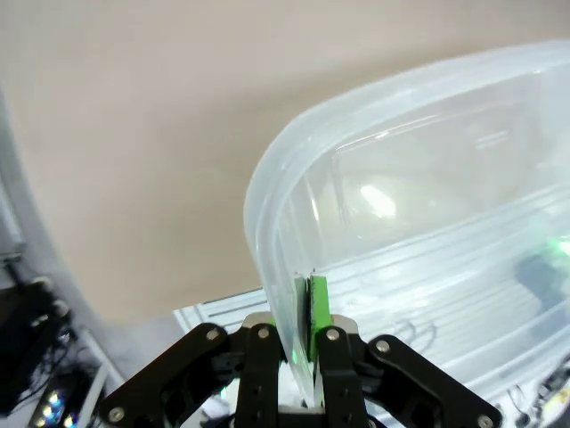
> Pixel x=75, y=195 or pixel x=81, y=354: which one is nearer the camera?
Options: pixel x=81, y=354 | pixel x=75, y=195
pixel x=75, y=195
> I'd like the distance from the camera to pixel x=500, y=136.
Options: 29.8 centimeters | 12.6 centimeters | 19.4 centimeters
29.8 centimeters
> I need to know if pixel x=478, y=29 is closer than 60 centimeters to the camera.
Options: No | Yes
Yes
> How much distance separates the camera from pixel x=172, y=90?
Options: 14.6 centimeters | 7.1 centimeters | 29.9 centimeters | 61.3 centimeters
29.9 centimeters
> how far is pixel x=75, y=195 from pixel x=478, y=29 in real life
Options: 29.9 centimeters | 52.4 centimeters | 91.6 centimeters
52.4 centimeters
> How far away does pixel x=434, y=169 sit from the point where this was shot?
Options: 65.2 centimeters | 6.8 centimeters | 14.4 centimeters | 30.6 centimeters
30.6 centimeters
